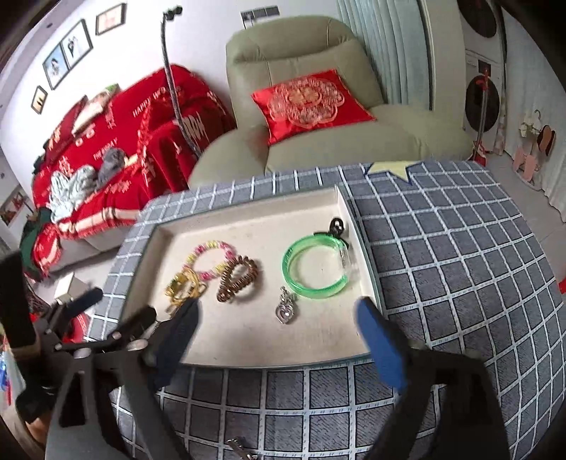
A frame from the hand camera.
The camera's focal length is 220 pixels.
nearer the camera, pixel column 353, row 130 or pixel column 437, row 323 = pixel column 437, row 323
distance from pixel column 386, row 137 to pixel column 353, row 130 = 4.6 inches
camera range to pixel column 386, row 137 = 21.9 inches
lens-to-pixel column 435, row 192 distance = 10.5 inches
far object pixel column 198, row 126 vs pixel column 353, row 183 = pixel column 198, row 126
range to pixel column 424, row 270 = 7.8 inches
